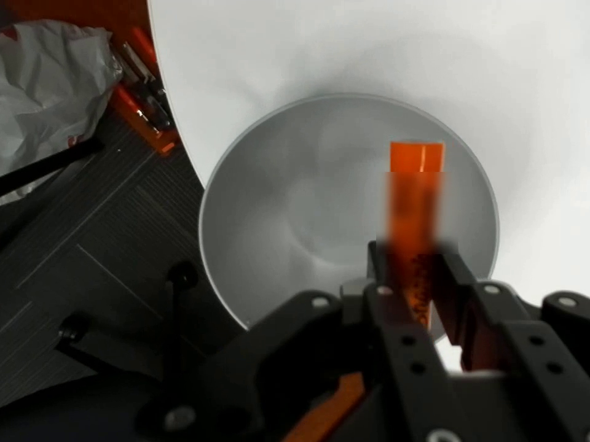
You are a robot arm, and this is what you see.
what is distance of point (x=268, y=155) to the camera
Use millimeters.
Answer: 270
Let me know whether point (x=34, y=336) is farther from the camera than 2000 millimetres.
Answer: no
Could you estimate how far point (x=53, y=321) is from the camera, in millimeters?
Answer: 1315
